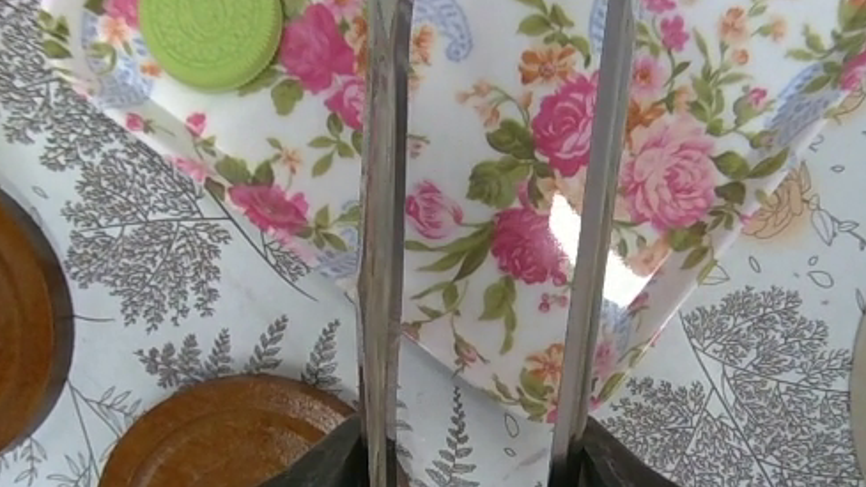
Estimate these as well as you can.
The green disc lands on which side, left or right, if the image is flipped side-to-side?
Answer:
right
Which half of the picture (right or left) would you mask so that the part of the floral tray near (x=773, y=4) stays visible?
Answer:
left
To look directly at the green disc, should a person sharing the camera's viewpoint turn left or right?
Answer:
left
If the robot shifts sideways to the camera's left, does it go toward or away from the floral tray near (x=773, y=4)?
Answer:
away from
